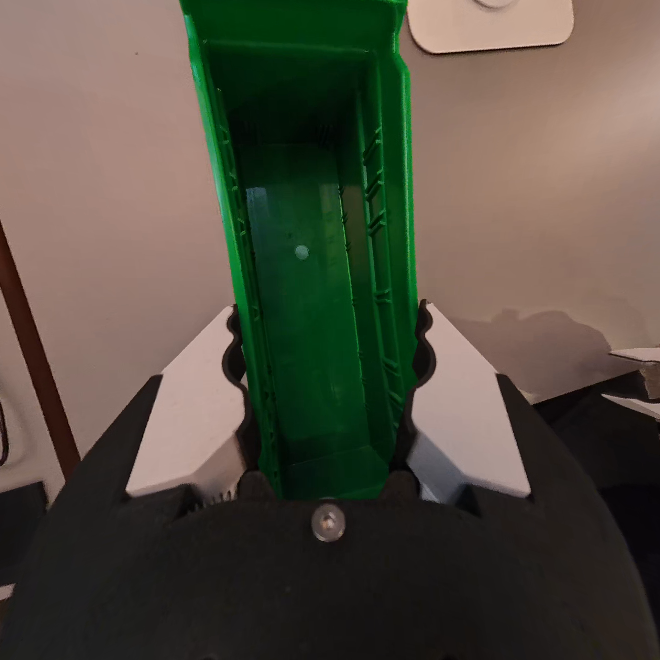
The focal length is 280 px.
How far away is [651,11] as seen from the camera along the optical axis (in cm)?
37.8

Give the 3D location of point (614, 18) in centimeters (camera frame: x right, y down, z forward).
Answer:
(37.8, -41.4, 36.8)

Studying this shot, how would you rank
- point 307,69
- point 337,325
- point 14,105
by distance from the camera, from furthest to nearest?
point 14,105, point 337,325, point 307,69

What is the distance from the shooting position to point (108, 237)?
275mm

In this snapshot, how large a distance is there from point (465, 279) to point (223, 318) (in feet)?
1.066

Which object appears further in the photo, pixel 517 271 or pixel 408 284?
pixel 517 271

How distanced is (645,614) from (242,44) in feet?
0.794

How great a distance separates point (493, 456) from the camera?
2.50 inches

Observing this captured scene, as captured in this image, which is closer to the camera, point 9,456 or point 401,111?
point 401,111

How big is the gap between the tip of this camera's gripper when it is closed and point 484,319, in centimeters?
28.8

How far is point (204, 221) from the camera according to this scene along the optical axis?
0.290m

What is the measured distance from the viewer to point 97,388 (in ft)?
0.917

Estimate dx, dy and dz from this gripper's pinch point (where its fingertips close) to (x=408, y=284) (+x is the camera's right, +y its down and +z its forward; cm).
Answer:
(4.4, -1.0, 0.3)

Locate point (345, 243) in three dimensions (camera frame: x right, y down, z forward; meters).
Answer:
(0.013, -0.072, 0.230)

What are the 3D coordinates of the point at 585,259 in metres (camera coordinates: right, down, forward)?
(0.353, -0.097, 0.382)

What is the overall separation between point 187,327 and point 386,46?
0.276 m

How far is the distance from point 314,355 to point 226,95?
18.7 centimetres

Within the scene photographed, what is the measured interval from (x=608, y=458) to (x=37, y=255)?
0.759 metres

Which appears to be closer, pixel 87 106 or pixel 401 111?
pixel 401 111

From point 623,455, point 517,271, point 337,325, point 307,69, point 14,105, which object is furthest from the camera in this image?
point 623,455

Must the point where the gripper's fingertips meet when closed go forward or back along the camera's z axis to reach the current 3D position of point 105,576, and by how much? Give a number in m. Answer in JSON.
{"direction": "back", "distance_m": 0.106}

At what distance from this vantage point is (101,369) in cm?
27.9

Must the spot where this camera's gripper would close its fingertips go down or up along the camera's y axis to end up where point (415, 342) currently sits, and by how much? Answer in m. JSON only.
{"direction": "down", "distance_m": 0.022}

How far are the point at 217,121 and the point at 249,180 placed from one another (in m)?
0.073

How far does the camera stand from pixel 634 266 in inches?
15.67

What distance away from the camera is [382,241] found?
7.04 inches

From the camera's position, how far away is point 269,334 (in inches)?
8.66
